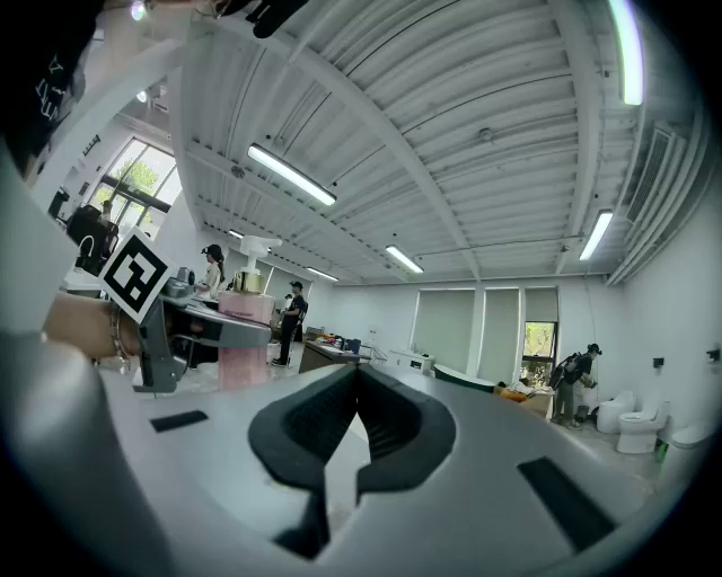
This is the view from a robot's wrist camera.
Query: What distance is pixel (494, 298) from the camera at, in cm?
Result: I'd estimate 327.1cm.
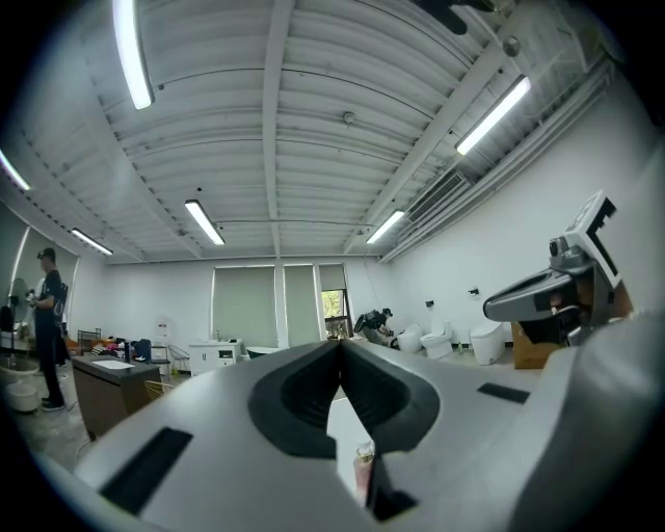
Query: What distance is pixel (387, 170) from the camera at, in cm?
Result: I'd estimate 194.1cm.
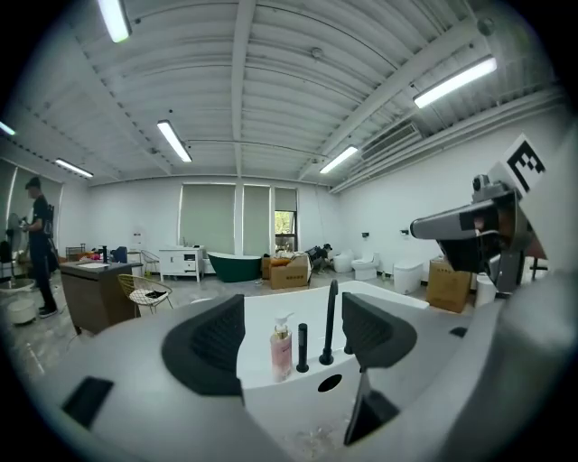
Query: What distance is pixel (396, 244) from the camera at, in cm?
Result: I'd estimate 254.7cm.
